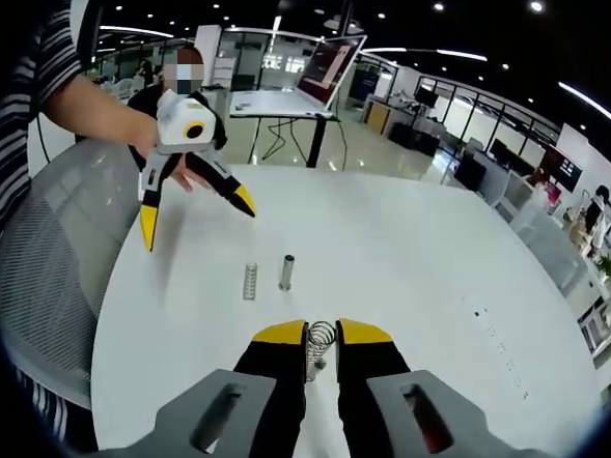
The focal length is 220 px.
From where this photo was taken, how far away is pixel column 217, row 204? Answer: ~39.6 cm
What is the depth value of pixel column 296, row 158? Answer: ~263.7 cm
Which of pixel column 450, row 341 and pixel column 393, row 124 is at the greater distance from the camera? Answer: Pixel column 393, row 124
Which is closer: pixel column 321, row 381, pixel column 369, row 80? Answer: Pixel column 321, row 381
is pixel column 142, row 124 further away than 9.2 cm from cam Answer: Yes
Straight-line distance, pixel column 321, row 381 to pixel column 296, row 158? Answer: ~266.1 cm
